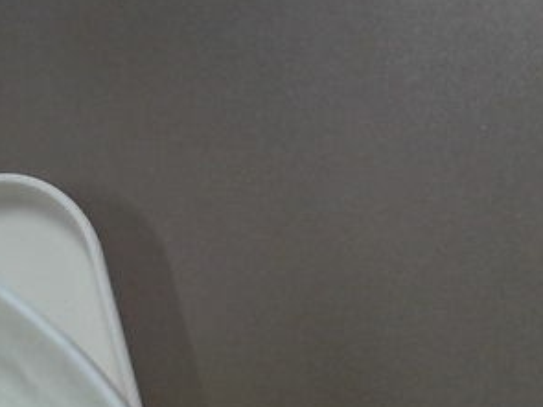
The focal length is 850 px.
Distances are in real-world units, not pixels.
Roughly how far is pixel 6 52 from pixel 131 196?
6.7 cm

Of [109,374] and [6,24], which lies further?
[6,24]

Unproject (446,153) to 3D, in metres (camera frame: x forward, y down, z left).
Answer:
(0.261, -0.014, -0.051)

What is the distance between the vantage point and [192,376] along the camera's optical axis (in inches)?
10.26

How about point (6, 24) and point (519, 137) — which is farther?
point (6, 24)

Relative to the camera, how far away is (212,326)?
10.32 inches

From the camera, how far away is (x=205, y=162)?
270mm

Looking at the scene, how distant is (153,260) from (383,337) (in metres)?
0.075

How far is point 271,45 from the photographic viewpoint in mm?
273

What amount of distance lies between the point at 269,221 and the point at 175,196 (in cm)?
3.1

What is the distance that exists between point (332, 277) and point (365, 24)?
77 mm

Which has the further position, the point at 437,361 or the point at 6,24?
the point at 6,24

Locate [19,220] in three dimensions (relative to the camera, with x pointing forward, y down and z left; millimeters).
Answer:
(275, 5, 83)

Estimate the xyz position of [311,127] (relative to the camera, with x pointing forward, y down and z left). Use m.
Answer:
(0.267, -0.023, -0.012)

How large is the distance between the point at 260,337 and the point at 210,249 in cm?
3.2

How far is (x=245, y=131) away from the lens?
0.886 feet

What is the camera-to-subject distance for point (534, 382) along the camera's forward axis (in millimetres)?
247

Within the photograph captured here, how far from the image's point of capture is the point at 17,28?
0.286 m

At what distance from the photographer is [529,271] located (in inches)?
9.93

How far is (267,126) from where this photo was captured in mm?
269
